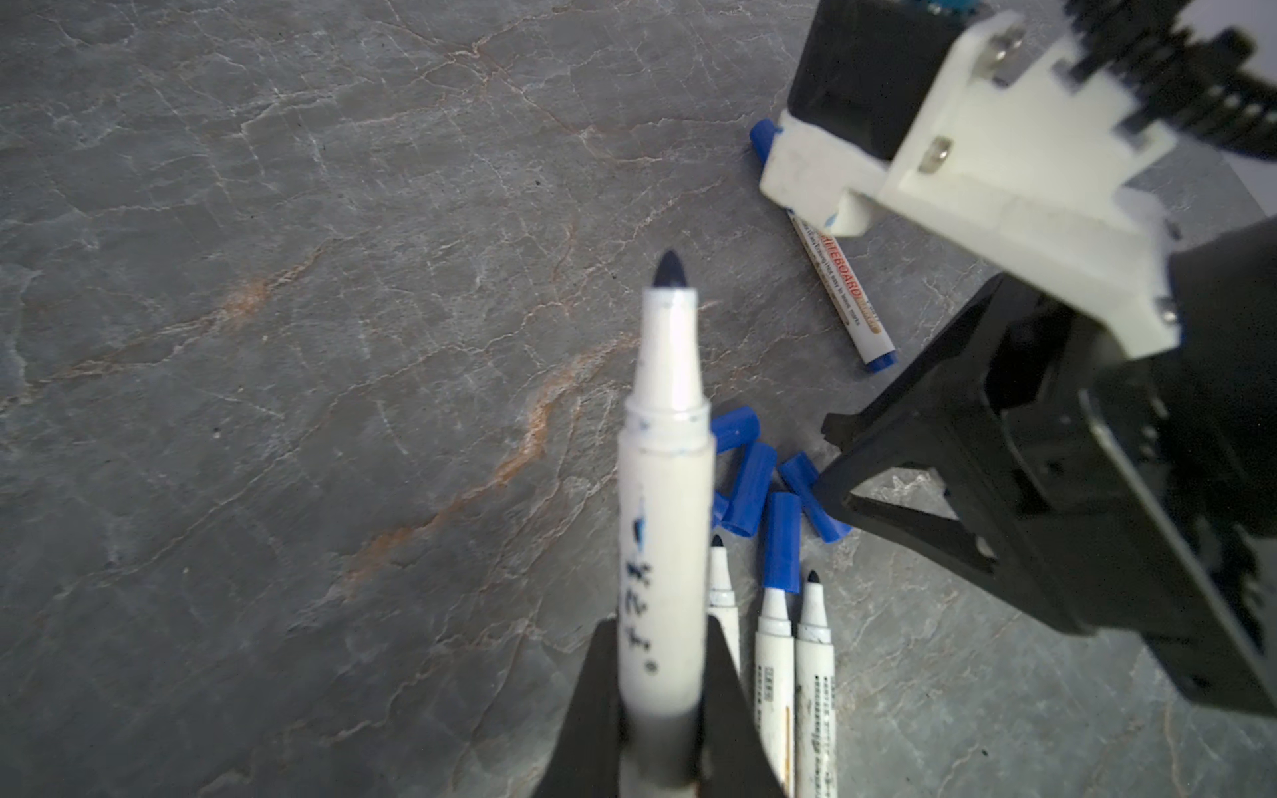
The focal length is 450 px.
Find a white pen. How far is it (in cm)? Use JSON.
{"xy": [667, 441], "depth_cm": 5.6}
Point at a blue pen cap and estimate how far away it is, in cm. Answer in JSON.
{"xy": [800, 475], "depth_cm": 18.3}
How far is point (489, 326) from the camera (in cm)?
18.2
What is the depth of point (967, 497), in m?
0.111
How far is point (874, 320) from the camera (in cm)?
21.1
